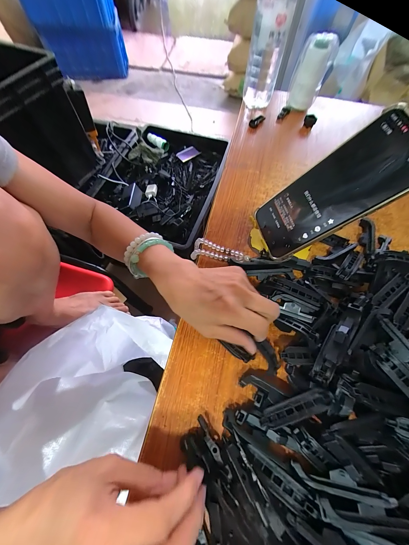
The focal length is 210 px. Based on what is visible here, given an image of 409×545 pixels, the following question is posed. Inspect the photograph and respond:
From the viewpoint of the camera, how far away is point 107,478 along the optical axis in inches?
6.18

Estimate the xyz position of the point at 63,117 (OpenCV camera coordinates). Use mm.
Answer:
(-449, -491, 653)

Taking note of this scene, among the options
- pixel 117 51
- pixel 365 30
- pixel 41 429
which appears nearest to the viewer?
pixel 41 429

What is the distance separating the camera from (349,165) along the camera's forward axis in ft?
0.703

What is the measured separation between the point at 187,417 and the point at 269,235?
0.776 ft

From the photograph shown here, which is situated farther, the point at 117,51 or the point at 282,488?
the point at 117,51

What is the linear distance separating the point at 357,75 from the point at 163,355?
1.066 meters

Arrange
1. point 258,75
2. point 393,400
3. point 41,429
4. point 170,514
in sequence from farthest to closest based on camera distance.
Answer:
point 258,75 → point 41,429 → point 393,400 → point 170,514

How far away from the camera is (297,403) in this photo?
0.199 meters

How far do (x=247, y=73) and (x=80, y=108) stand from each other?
643 mm

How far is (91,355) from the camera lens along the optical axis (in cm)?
36.0

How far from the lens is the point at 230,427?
0.670 feet

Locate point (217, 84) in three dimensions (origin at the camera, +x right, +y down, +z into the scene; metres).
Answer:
(0.117, -1.651, 1.806)

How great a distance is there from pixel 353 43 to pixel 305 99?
658mm

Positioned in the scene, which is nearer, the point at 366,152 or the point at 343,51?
the point at 366,152

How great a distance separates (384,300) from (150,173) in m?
0.857

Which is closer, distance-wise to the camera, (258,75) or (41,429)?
(41,429)

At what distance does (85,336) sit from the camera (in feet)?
1.196

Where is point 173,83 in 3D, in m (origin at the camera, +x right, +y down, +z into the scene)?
(-0.263, -1.616, 1.760)

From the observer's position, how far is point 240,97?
160.9cm

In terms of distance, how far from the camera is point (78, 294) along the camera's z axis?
467 millimetres

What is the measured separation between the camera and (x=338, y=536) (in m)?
0.163

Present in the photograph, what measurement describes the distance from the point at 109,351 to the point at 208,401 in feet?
0.783
